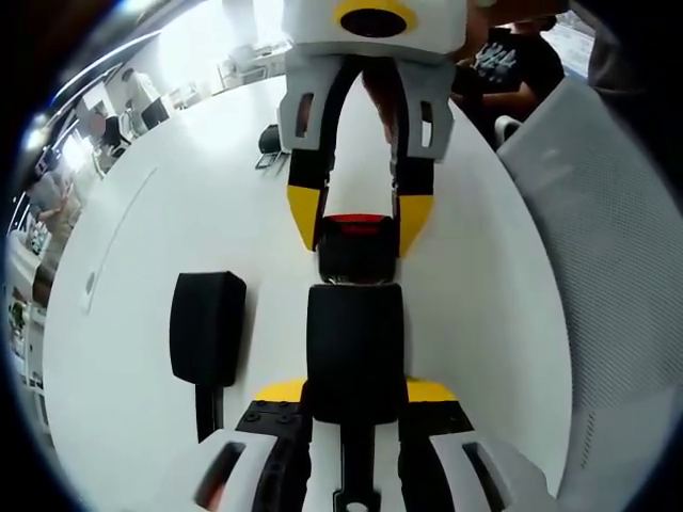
1. Work out how far point x=175, y=397 is from the camera's viewpoint. Report lengths in centimeters.
11.0 cm
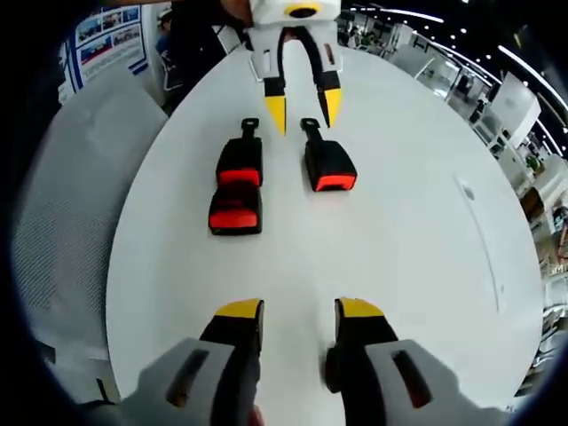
2. Work out how far point x=233, y=96 is from the camera's viewpoint. Report lengths in centimeters.
32.9 cm
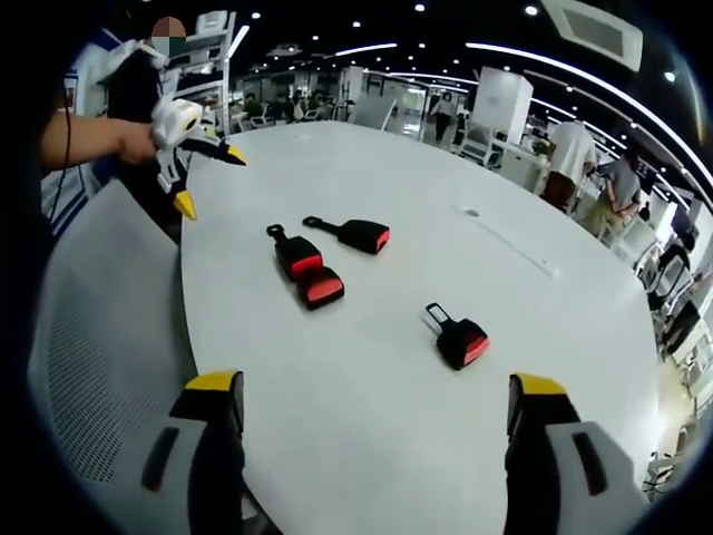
3. Work out how far point x=539, y=227 is from the camera's viewpoint. Report lengths in centimeters.
54.1 cm
